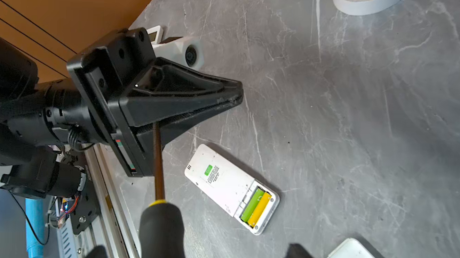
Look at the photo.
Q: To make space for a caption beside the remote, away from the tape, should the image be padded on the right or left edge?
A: left
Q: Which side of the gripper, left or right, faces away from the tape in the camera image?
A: left
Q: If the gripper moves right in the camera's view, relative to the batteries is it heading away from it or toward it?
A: toward it
